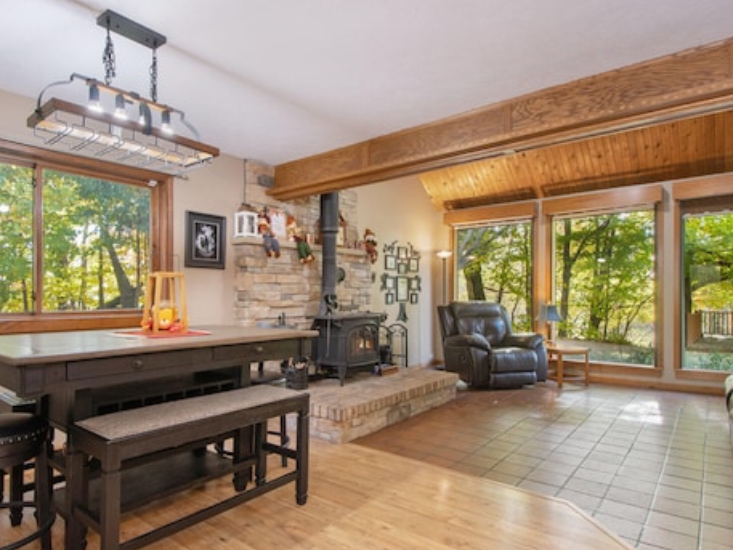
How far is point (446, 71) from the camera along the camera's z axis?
272 centimetres

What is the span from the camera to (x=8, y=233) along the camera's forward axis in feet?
9.52

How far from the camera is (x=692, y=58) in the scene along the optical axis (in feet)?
8.28

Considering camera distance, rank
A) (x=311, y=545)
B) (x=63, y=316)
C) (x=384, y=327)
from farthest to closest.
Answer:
(x=384, y=327) > (x=63, y=316) > (x=311, y=545)

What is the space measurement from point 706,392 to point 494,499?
4240 mm

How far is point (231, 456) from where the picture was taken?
285 centimetres

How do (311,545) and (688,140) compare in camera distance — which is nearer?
(311,545)

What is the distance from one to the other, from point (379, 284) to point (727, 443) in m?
3.71

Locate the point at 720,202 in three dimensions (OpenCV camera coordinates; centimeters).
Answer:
(398, -81, 563)

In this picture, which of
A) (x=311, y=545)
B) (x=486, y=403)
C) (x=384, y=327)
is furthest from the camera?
(x=384, y=327)

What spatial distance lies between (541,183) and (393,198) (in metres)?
1.97

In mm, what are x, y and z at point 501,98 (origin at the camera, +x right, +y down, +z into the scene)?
(842, -1116, 3071)

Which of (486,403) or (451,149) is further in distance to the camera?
(486,403)

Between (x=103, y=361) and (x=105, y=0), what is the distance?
1546mm

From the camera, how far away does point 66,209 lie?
10.5 ft

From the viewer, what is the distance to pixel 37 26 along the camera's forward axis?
215 centimetres

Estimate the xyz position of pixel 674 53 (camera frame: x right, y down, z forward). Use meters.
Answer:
(1.57, -1.13, 2.56)

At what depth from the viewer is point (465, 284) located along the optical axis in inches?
292

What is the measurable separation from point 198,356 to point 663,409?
4644 millimetres

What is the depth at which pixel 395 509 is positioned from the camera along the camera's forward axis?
8.01 feet

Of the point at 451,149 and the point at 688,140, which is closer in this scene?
the point at 451,149

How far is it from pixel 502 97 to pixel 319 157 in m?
1.68

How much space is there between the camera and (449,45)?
2.46 metres
